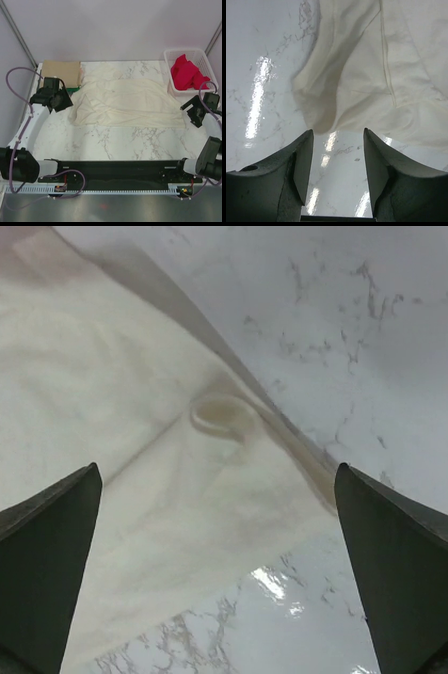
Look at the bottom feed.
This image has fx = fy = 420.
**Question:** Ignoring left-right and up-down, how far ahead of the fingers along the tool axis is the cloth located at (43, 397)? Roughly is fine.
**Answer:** 11 cm.

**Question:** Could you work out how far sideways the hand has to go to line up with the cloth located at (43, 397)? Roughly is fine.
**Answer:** Left 11 cm.

